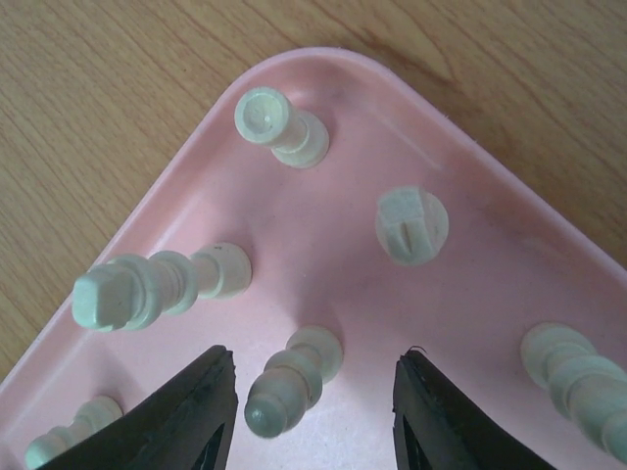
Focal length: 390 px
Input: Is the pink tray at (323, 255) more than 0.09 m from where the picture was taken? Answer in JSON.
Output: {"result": true}
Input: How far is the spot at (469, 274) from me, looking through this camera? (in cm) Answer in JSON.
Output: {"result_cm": 10.3}
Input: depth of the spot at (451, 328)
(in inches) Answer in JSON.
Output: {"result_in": 4.1}
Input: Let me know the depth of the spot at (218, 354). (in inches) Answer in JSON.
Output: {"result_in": 3.6}
